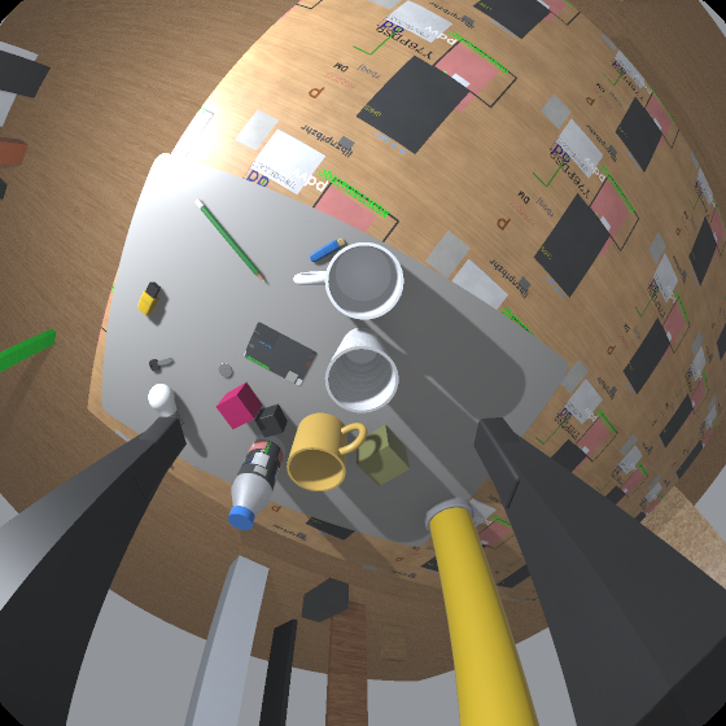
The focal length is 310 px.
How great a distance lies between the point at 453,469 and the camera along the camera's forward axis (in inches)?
18.27

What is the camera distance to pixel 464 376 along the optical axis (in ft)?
1.327

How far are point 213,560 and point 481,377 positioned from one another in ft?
7.115

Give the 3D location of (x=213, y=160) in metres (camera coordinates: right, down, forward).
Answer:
(-0.187, -0.253, 0.296)

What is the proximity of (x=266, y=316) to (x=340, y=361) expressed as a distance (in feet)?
0.366

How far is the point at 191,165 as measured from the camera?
0.296 metres

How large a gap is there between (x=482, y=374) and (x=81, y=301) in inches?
64.27

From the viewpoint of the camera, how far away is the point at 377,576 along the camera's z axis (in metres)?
1.662

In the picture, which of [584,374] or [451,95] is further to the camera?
[584,374]

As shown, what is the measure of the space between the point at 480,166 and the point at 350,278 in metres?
0.216

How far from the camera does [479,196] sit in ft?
1.049

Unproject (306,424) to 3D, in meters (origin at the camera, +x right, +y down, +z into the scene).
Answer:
(-0.075, 0.082, 0.401)

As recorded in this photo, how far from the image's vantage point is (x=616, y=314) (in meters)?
0.371

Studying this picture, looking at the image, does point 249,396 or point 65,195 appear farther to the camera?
point 65,195

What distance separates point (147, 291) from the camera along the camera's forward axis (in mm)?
341

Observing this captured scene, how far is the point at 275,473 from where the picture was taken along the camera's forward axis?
38.4 centimetres

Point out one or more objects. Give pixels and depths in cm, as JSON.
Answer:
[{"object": "cup", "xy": [362, 372], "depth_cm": 37.0}, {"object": "plug", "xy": [327, 250], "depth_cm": 33.9}, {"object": "card", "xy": [279, 354], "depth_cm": 38.9}, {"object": "block", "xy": [271, 420], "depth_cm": 39.2}, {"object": "mug", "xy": [359, 280], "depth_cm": 35.4}, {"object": "pen", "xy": [228, 239], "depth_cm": 32.9}]
